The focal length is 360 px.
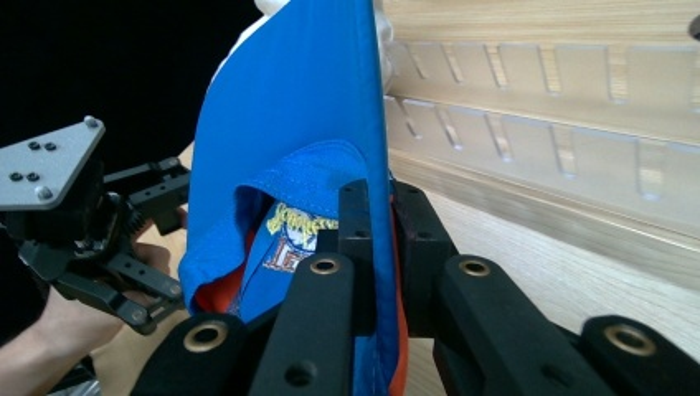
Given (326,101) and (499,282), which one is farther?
(326,101)

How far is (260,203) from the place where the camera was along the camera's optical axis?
17.1 cm

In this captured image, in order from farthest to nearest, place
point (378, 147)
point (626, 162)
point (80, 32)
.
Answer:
1. point (80, 32)
2. point (626, 162)
3. point (378, 147)

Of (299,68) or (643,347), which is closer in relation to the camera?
(643,347)

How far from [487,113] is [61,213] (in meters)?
0.250

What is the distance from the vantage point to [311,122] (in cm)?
16.4

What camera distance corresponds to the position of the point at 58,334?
0.812 ft

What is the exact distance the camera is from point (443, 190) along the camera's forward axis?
27.9cm

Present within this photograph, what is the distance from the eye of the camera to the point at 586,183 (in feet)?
0.675

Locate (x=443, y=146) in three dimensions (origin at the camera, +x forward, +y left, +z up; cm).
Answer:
(27.6, -7.2, 4.0)

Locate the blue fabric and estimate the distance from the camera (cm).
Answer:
[306,106], 16.4 cm

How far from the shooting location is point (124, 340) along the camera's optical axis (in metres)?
0.356

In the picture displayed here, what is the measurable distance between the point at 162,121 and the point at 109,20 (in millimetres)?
180

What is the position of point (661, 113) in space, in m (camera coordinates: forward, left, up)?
(0.229, -0.201, 0.054)

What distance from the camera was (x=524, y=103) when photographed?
0.289 m

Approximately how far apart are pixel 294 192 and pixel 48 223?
0.156 m

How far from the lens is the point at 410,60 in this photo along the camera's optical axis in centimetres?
34.3

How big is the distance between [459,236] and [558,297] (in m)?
0.071
